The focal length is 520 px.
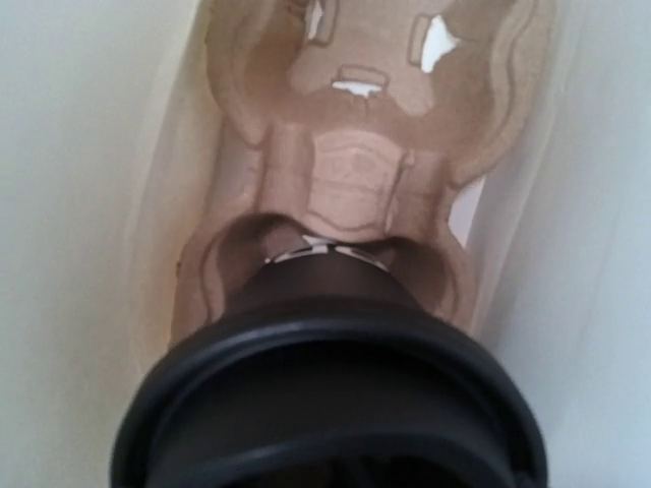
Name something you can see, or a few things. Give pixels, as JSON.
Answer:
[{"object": "brown pulp carrier tray", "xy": [356, 172]}, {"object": "lidded black cup", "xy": [326, 407]}]

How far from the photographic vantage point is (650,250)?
13.5 cm

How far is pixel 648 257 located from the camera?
135mm
